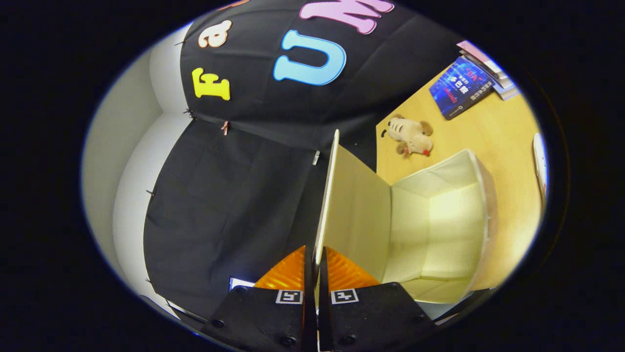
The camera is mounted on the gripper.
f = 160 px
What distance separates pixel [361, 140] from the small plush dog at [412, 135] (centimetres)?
Approximately 62 centimeters.

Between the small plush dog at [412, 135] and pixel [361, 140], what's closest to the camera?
The small plush dog at [412, 135].

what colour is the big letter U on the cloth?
light blue

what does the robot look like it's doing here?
It seems to be gripping the side or lid of a cream-coloured open box, perhaps to move or open it.

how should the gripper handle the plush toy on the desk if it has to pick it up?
Close gently around the middle of its body, since it's soft and will squash.

